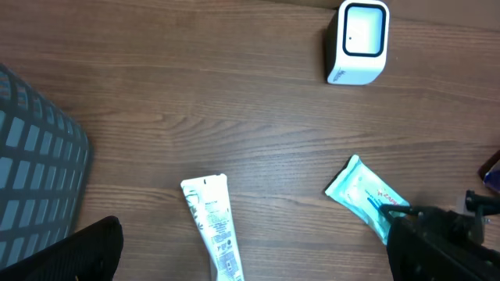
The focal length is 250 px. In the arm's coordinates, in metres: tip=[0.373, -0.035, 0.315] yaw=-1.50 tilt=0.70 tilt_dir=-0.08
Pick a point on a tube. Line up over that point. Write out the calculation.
Tube: at (204, 190)
Spot straight below the gripper: (225, 209)
Error right in the picture ~ -0.033 m
Error up in the picture ~ 0.028 m
Picture right, in the arm's axes = (cos(yaw), sin(yaw)) = (cos(-1.50), sin(-1.50)) = (0.071, -0.997)
Picture up, in the arm's axes = (-sin(yaw), cos(yaw)) = (0.997, 0.071)
Move = error right * picture right + error up * picture up = -0.033 * (0.071, -0.997) + 0.028 * (0.997, 0.071) = (0.026, 0.035) m
Target = tip + move = (0.373, -0.035) + (0.026, 0.035) = (0.399, 0.000) m
Length of the move = sqrt(0.026**2 + 0.035**2) = 0.044 m
Already lined up (within 0.02 m)? 0.044 >= 0.02, so no
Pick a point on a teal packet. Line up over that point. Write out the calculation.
Teal packet: at (358, 190)
Spot straight below the gripper: (225, 209)
Error right in the picture ~ 0.214 m
Error up in the picture ~ 0.031 m
Picture right, in the arm's axes = (cos(yaw), sin(yaw)) = (cos(-1.50), sin(-1.50)) = (0.071, -0.997)
Picture up, in the arm's axes = (-sin(yaw), cos(yaw)) = (0.997, 0.071)
Move = error right * picture right + error up * picture up = 0.214 * (0.071, -0.997) + 0.031 * (0.997, 0.071) = (0.046, -0.211) m
Target = tip + move = (0.373, -0.035) + (0.046, -0.211) = (0.419, -0.246) m
Length of the move = sqrt(0.046**2 + (-0.211)**2) = 0.216 m
Already lined up (within 0.02 m)? 0.216 >= 0.02, so no
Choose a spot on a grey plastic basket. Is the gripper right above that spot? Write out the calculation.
Grey plastic basket: at (45, 147)
Spot straight below the gripper: (225, 209)
Error right in the picture ~ -0.196 m
Error up in the picture ~ 0.064 m
Picture right, in the arm's axes = (cos(yaw), sin(yaw)) = (cos(-1.50), sin(-1.50)) = (0.071, -0.997)
Picture up, in the arm's axes = (-sin(yaw), cos(yaw)) = (0.997, 0.071)
Move = error right * picture right + error up * picture up = -0.196 * (0.071, -0.997) + 0.064 * (0.997, 0.071) = (0.050, 0.200) m
Target = tip + move = (0.373, -0.035) + (0.050, 0.200) = (0.423, 0.165) m
Length of the move = sqrt(0.050**2 + 0.200**2) = 0.206 m
Lined up (within 0.02 m)? 0.206 >= 0.02, so no
